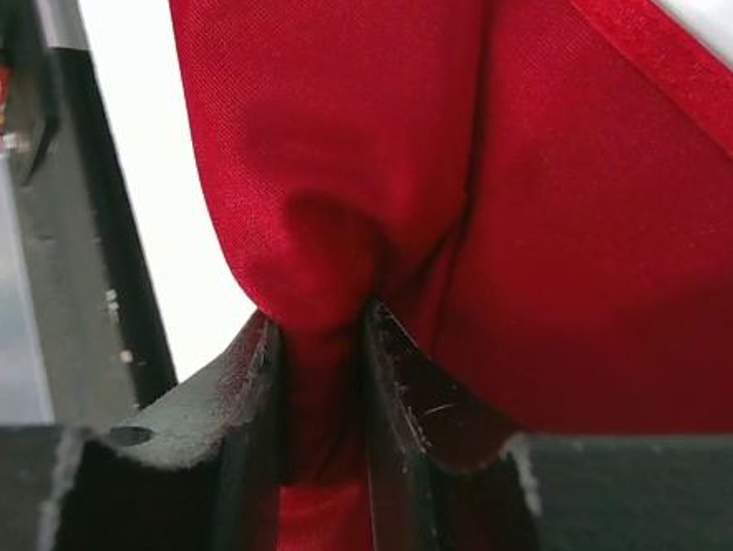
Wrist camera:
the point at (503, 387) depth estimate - 140 mm.
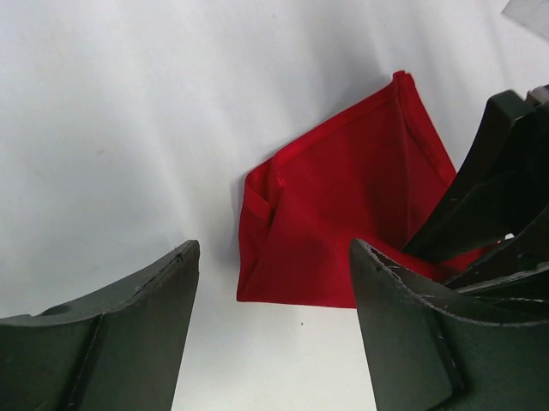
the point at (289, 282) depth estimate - 185 mm.
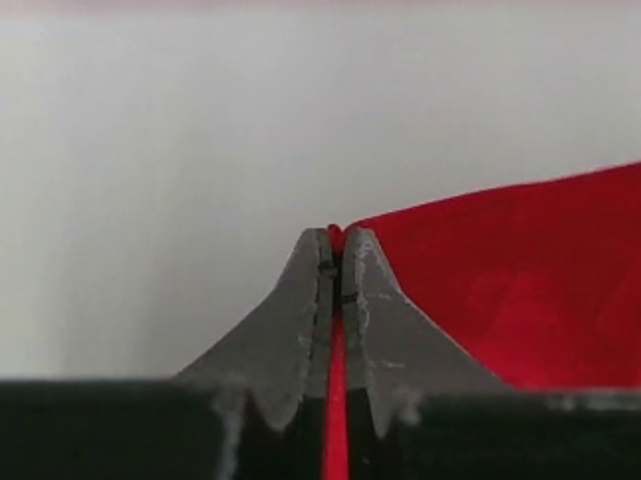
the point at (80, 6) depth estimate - 612 mm.
